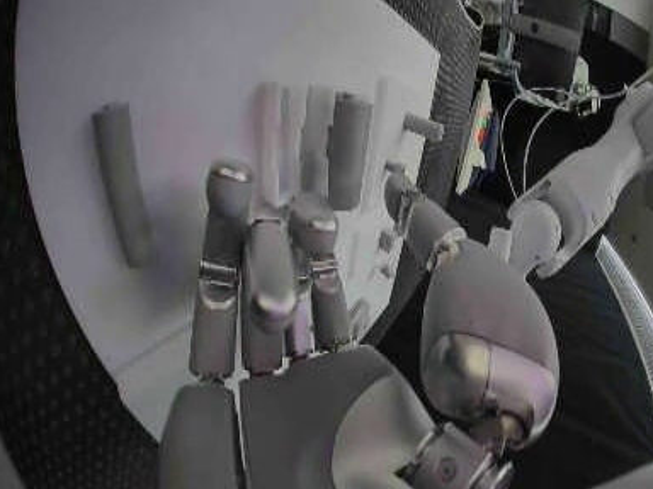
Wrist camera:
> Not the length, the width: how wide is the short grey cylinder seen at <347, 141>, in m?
0.024
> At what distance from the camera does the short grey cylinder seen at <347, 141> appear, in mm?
136
